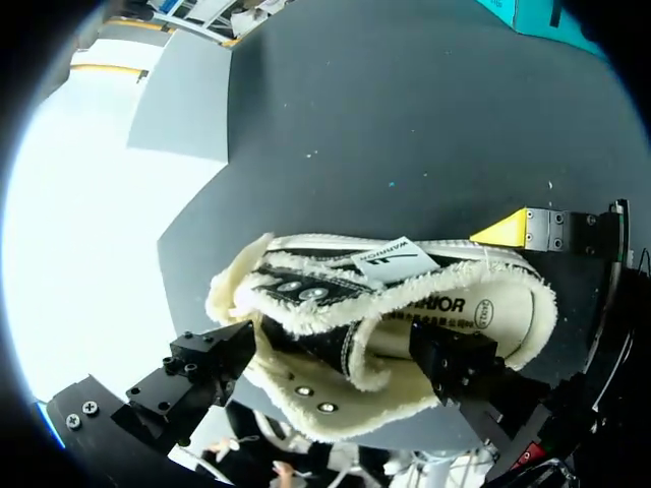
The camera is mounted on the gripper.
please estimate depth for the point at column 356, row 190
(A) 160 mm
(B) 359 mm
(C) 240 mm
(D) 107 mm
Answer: A
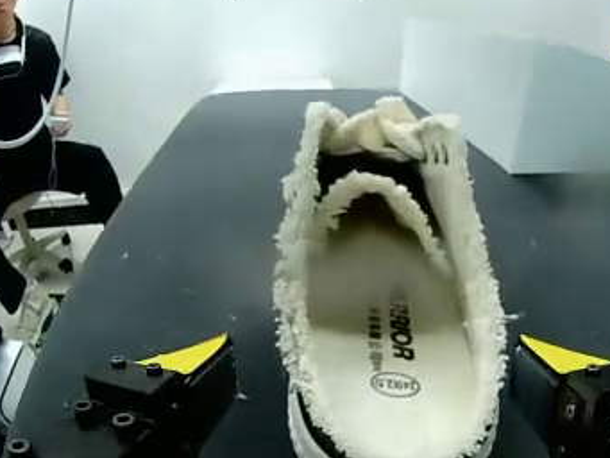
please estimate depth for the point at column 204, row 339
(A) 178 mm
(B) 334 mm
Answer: A
